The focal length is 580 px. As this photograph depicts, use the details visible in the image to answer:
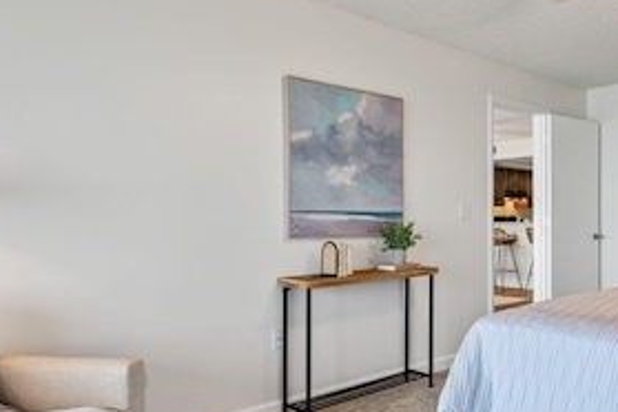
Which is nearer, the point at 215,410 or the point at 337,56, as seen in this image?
the point at 215,410

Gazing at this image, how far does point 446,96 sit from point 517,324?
2.60m

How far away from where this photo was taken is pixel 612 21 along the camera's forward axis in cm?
351

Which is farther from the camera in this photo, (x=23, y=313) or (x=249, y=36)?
(x=249, y=36)

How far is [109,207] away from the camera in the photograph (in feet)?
9.24

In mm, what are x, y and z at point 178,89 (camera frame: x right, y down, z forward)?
(-600, -543, 3034)

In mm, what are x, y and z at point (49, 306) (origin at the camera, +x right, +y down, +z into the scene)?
(-1074, 446, 2641)

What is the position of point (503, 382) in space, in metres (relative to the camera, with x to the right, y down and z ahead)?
(0.65, 0.59, 1.81)

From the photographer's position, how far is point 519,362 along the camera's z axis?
5.82 ft

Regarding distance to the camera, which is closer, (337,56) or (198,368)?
(198,368)

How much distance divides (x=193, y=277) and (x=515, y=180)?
866 centimetres

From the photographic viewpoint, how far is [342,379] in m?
3.51

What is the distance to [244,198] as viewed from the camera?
3200 millimetres

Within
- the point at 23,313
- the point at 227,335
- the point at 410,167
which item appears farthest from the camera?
the point at 410,167

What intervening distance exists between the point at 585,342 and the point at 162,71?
228 centimetres

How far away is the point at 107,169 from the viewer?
2.82m

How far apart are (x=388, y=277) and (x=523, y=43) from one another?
1957 millimetres

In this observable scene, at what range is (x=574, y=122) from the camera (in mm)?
4822

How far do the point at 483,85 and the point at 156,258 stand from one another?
110 inches

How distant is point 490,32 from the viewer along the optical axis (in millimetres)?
3817

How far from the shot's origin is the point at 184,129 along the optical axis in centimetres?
304

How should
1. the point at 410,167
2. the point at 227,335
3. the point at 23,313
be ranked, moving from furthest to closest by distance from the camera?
the point at 410,167 → the point at 227,335 → the point at 23,313

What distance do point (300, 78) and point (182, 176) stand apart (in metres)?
0.89
